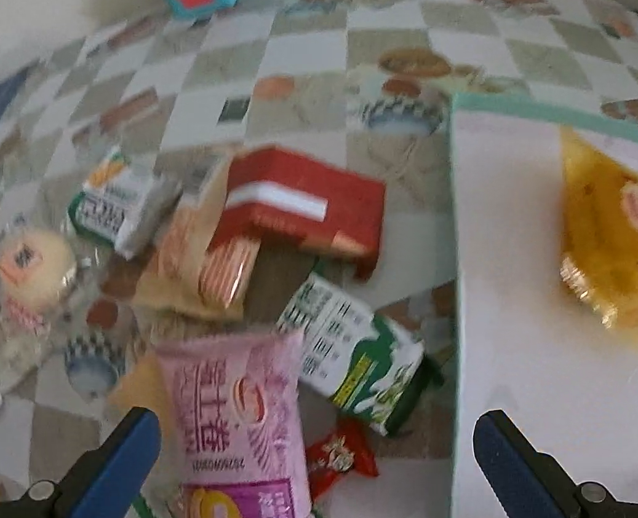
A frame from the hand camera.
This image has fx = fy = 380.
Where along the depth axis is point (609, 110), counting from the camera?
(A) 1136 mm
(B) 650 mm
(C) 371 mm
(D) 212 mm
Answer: D
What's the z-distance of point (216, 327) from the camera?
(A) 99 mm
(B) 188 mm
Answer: B
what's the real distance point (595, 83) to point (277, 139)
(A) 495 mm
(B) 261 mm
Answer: B
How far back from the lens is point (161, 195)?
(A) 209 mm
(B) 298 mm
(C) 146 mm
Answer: A
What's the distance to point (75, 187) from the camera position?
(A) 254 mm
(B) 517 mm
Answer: A
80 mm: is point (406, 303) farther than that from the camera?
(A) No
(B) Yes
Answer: B
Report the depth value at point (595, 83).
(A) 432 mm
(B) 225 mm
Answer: B
